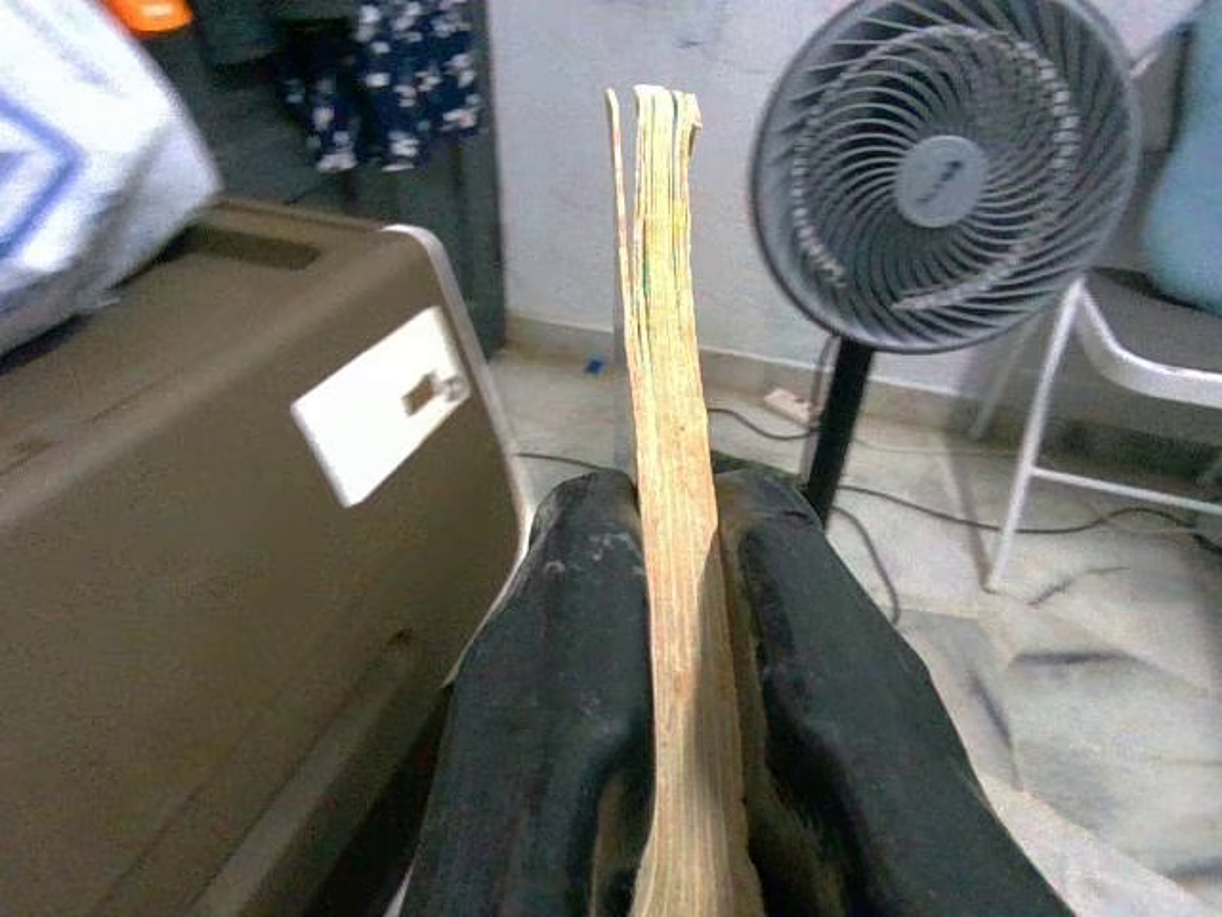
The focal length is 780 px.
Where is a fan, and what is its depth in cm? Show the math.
Position in the image: (944, 170)
Endpoints: (783, 78), (1013, 323)
Size in pixels = √((1013 - 783)² + (323 - 78)²) = 336 px
Actual size ≈ 24.0 cm
Depth = focal length · actual size / size in pixels = 780 · 24.0 / 336 = 55.7 cm
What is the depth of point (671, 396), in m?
0.105
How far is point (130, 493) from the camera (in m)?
0.239
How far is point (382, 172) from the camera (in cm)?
108.2
